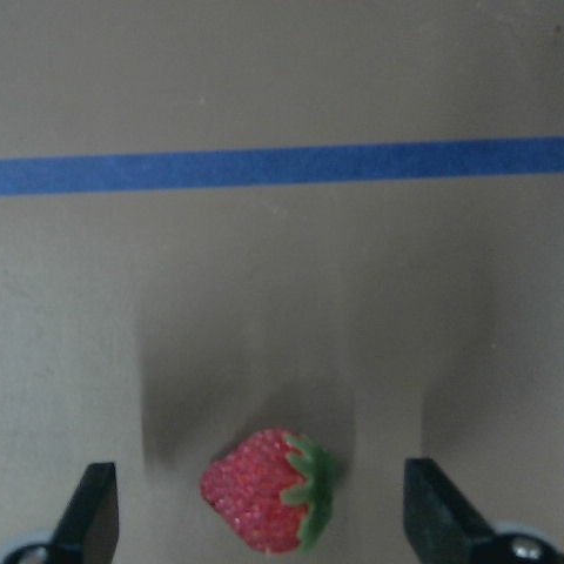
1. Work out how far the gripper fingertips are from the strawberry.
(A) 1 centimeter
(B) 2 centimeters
B
